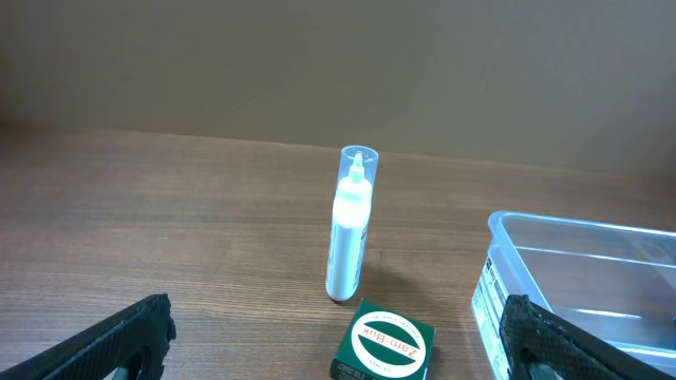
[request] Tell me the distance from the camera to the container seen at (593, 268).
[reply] approximately 31.1 cm
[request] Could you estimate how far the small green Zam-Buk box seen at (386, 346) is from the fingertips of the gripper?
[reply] approximately 18.3 cm
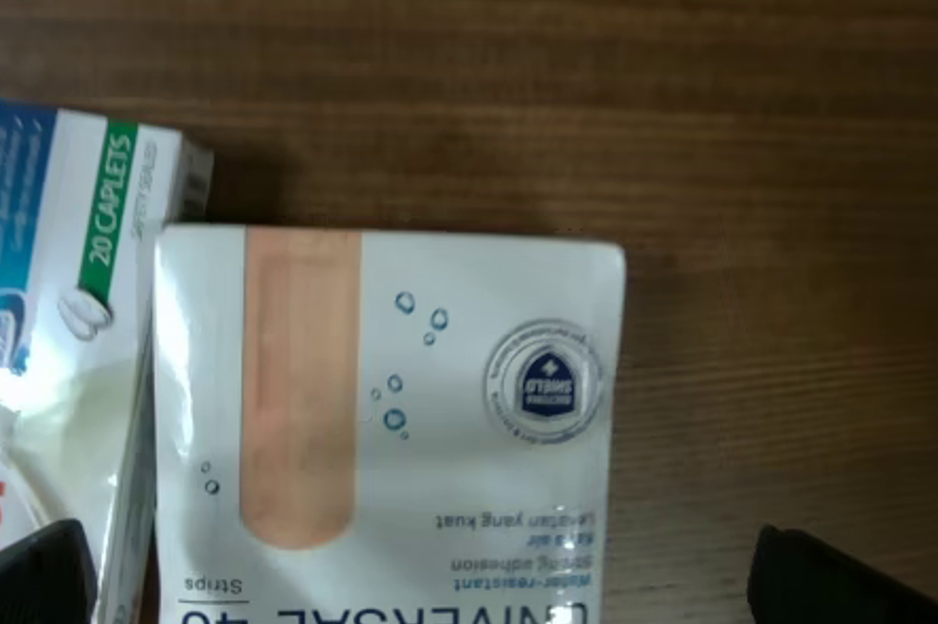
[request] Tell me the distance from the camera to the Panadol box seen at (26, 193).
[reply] approximately 11.8 cm
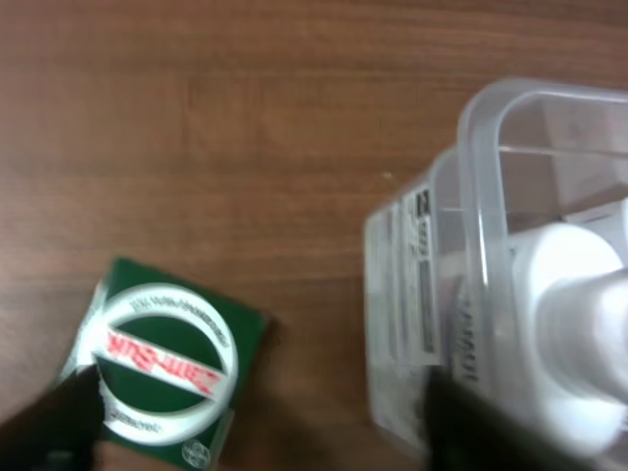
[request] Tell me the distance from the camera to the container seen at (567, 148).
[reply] approximately 14.7 cm
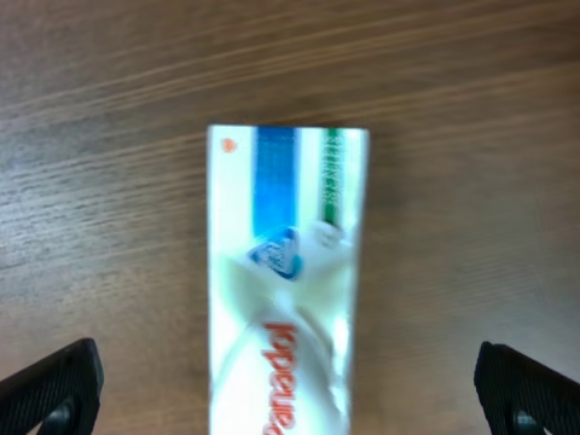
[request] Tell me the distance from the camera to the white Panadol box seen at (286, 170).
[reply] approximately 12.8 cm
